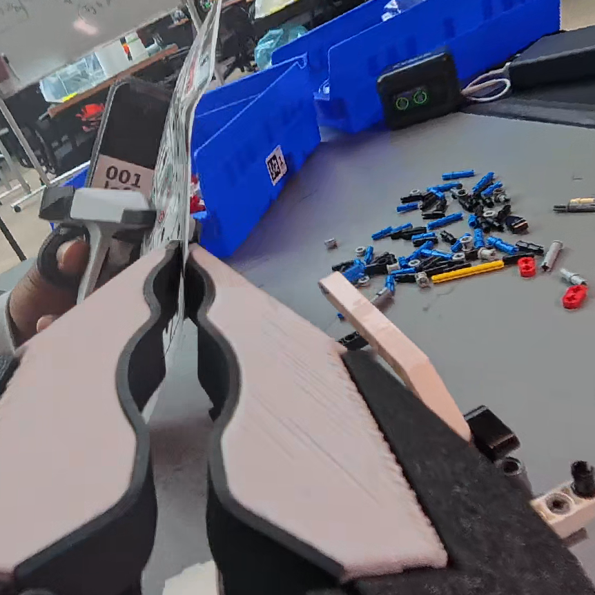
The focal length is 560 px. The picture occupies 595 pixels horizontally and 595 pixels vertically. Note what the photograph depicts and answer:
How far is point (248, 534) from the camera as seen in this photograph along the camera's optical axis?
6.9 cm

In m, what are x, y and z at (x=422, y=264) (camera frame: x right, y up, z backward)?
(0.075, 0.021, -0.386)

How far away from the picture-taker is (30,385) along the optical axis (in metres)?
0.082

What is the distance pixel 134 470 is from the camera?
7.2cm

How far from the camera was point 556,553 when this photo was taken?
0.073 m

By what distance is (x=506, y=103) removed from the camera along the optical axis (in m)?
0.593

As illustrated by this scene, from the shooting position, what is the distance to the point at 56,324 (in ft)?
0.313

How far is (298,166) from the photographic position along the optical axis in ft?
2.120

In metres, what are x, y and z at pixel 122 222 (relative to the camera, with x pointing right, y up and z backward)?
(-0.072, 0.031, -0.215)

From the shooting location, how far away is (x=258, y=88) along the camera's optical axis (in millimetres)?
698

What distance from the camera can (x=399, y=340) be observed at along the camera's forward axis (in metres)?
0.179
